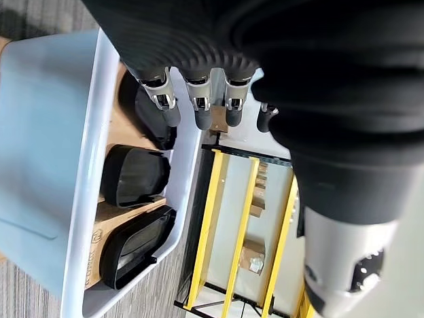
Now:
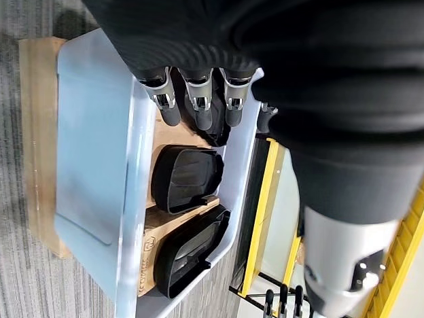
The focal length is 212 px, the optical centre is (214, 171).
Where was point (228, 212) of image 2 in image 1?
[174, 211]
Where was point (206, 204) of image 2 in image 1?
[153, 201]
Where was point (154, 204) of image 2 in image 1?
[103, 199]
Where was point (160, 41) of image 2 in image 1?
on the gripper
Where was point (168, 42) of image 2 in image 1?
on the gripper
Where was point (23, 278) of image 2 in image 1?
out of view
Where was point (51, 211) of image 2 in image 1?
out of view
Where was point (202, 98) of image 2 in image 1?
on the gripper
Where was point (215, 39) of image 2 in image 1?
on the gripper
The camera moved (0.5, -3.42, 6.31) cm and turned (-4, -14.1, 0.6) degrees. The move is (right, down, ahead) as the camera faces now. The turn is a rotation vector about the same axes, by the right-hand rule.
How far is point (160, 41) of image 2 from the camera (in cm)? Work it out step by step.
In image 1: it moves with the camera, so can't triangulate
Depth ≈ 7.9 cm
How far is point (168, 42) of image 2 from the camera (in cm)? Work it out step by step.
In image 1: it moves with the camera, so can't triangulate
Depth ≈ 7.9 cm
